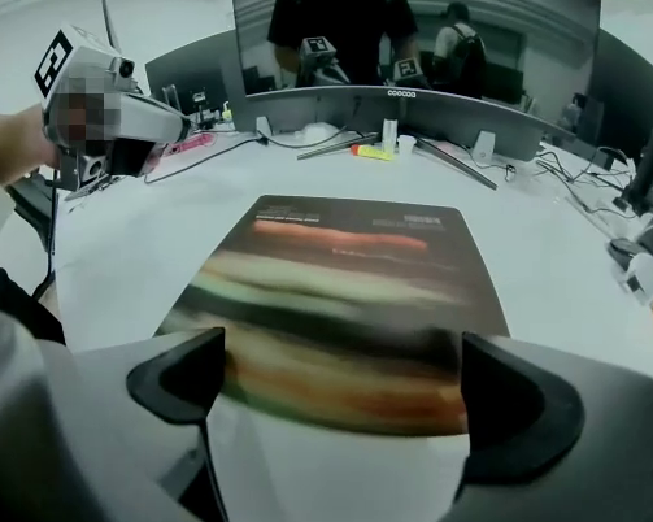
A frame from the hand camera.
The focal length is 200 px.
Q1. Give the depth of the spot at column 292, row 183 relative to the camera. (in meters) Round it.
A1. 0.26 meters.

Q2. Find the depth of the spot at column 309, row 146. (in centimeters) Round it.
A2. 37 centimeters.

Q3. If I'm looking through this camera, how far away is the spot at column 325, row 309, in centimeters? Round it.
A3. 13 centimeters.

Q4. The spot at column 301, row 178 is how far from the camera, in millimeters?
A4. 270 millimeters.

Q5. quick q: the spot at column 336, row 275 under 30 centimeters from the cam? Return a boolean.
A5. True

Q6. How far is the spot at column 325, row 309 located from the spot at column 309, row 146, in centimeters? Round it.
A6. 36 centimeters.

